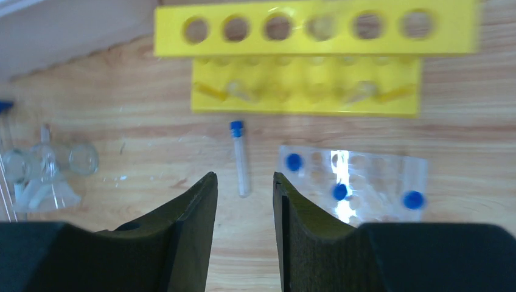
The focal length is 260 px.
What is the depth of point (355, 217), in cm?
27.3
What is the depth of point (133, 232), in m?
0.07
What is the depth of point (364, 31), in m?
0.26
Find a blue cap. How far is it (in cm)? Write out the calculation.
Position in the image: (412, 199)
Edges: (403, 200), (424, 200)
Size in pixels = 424 - 403 = 21 px
True size ≈ 2.0 cm
Distance from the camera = focal length × true size / size in pixels = 260 × 2.0 / 21 = 24.8 cm
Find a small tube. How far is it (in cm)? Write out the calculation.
Position in the image: (235, 125)
Edges: (236, 120), (244, 197)
Size in pixels = √((244 - 236)² + (197 - 120)²) = 77 px
True size ≈ 8.6 cm
Distance from the camera = focal length × true size / size in pixels = 260 × 8.6 / 77 = 29.0 cm
